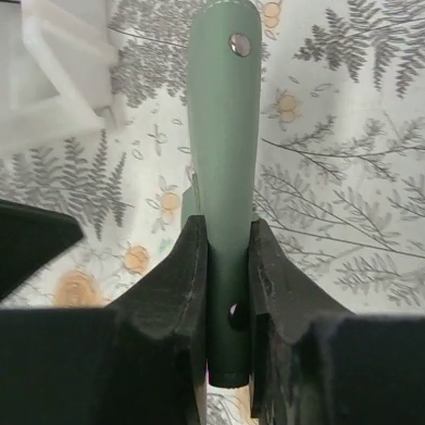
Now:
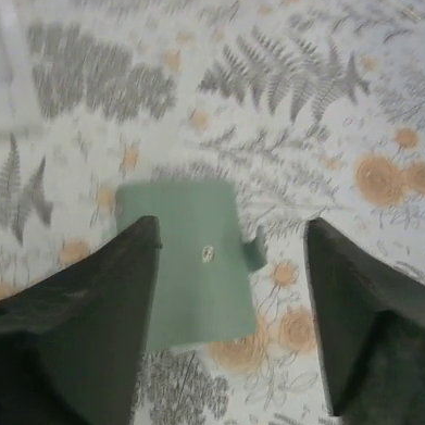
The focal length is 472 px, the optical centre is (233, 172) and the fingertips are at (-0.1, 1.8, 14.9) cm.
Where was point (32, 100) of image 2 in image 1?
[83, 111]
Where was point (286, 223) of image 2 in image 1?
[370, 275]
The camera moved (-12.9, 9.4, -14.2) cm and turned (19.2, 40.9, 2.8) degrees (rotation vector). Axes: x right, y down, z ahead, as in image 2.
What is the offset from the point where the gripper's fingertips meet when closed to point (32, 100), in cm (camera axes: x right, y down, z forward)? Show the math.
In image 1: (83, 111)
Lens distortion: small
Without the rotation = (83, 111) rotated by (-19.2, -40.9, -2.8) degrees = (-556, 325)
Parallax in x = -556 - 32 = -588 px
Pixels from centre = -556 - 233 = -789 px
Depth = (focal length * move right - pixels from centre * move ahead) / parallax = (472 * (-12.9) - (-789) * (-14.2)) / (-588) = (-6088.8 - 11203.8) / (-588) = -17292.6 / (-588) = 29.4 cm
Right of the camera ≈ -12.7 cm
Down from the camera ≈ -4.5 cm
From the fingertips = (right, down, depth) - fingertips = (-12.7, -4.5, 29.4) - (-0.1, 1.8, 14.9) = (-12.6, -6.3, 14.5) cm
Between the fingers? no
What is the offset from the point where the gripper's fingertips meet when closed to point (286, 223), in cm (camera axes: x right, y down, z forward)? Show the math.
In image 1: (370, 275)
Lens distortion: small
Without the rotation = (370, 275) rotated by (-19.2, -40.9, -2.8) degrees = (17, 481)
Parallax in x = 17 - 286 = -269 px
Pixels from centre = 17 - 233 = -216 px
Depth = (focal length * move right - pixels from centre * move ahead) / parallax = (472 * (-12.9) - (-216) * (-14.2)) / (-269) = (-6088.8 - 3067.2) / (-269) = -9156 / (-269) = 34.0 cm
Right of the camera = (x - centre x) * depth / focal length = (286 - 233) * 34.0 / 472 = 3.8 cm
Down from the camera = (y - centre y) * depth / focal length = (223 - 172) * 34.0 / 472 = 3.7 cm
From the fingertips = (right, down, depth) - fingertips = (3.8, 3.7, 34.0) - (-0.1, 1.8, 14.9) = (3.9, 1.9, 19.1) cm
Between the fingers? no
